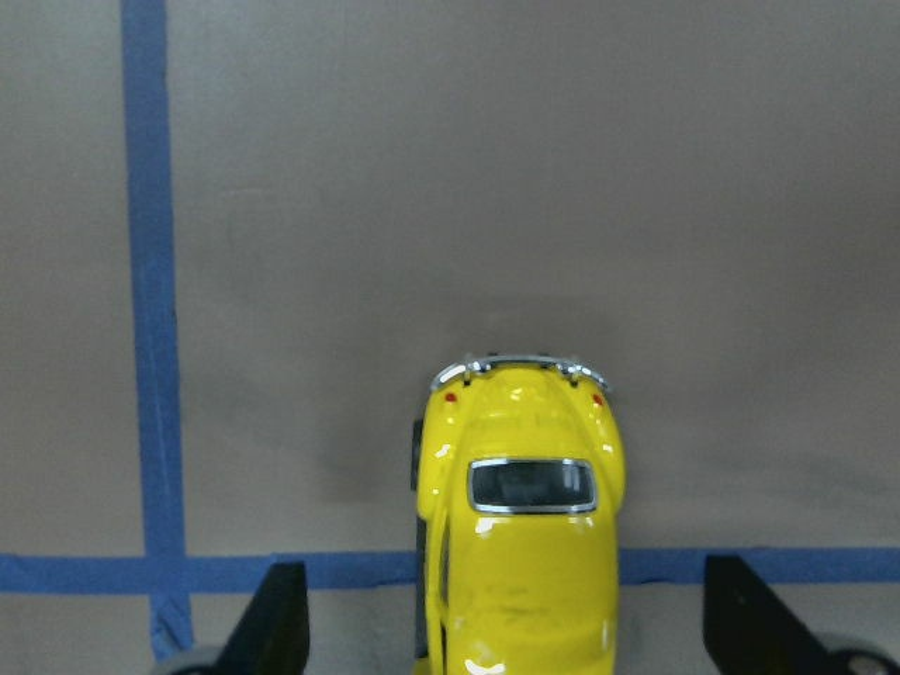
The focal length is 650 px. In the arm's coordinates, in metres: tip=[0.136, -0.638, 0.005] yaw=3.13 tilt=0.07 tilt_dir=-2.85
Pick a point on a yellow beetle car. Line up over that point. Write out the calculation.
Yellow beetle car: pixel (516, 446)
Where the gripper would land: (500, 573)
Gap right in the picture ≈ 0.002 m
Gap up in the picture ≈ 0.036 m
Picture right, in the arm's axes = (cos(yaw), sin(yaw)) = (cos(3.13), sin(3.13)) = (-1.000, 0.012)
Picture up, in the arm's axes = (-sin(yaw), cos(yaw)) = (-0.012, -1.000)
Move = gap right × picture right + gap up × picture up = 0.002 × (-1.000, 0.012) + 0.036 × (-0.012, -1.000) = (-0.002, -0.036) m
New position = tip + move = (0.136, -0.638) + (-0.002, -0.036) = (0.134, -0.674) m
Length of the move = √((-0.002)² + (-0.036)²) = 0.036 m
Lined up to begin with (within 0.02 m)? 0.036 ≥ 0.02, so no
